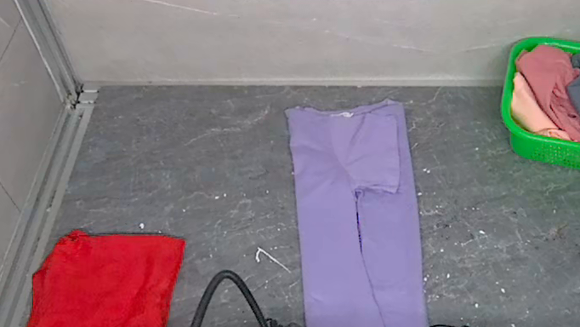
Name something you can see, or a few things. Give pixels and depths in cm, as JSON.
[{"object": "pink t shirt", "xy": [543, 103], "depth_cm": 105.9}]
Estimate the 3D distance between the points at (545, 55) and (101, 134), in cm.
83.1
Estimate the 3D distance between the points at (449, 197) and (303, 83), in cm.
37.6
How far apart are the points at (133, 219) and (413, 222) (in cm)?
46.8
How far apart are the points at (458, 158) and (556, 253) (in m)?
0.23
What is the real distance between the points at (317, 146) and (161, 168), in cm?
28.1
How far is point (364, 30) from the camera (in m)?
1.17
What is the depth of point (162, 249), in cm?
99.6
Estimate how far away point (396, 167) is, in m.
1.09
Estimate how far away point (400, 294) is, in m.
0.94
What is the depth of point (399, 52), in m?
1.20
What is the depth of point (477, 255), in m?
0.99
